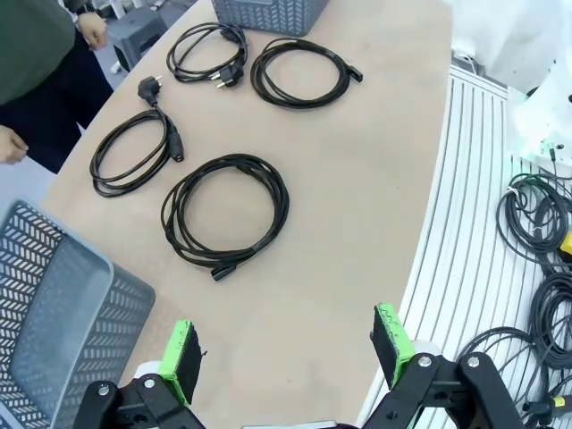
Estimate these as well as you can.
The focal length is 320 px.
Query: From the camera, how far is the spot at pixel (38, 181)?
Result: ~147 centimetres
Query: As seen in the photo, which lies farther from the camera: the spot at pixel (496, 156) or the spot at pixel (38, 189)?
Result: The spot at pixel (38, 189)
Query: Give me the depth of the spot at pixel (115, 164).
Result: ~48 centimetres
Query: What's the z-distance of the spot at pixel (38, 273) from the camera?
Result: ~40 centimetres
